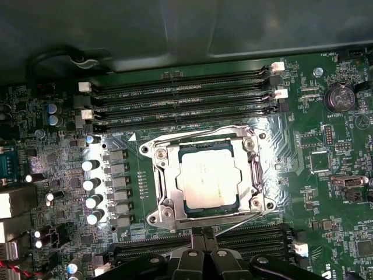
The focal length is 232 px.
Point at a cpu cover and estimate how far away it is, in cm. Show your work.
Pixel: (168, 175)
Opposite edges: (155, 186), (262, 172)
Apparent span = √((262 − 155)² + (186 − 172)²) = 108 px
Physical span ≈ 8.4 cm
Distance = focal length × physical span / apparent span = 232 × 8.4 / 108 = 18.0 cm
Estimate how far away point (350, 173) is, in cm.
18.7
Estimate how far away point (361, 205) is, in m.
0.187
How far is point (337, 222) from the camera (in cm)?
18.6
